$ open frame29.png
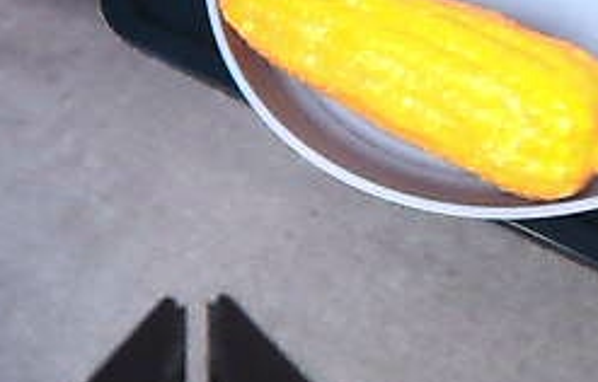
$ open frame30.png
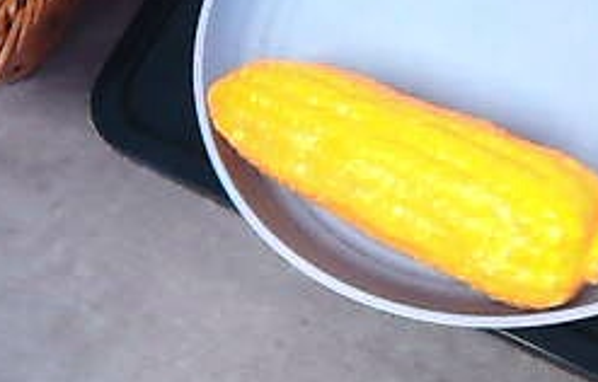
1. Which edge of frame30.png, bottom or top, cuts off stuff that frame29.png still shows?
bottom
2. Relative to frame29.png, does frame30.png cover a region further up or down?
up
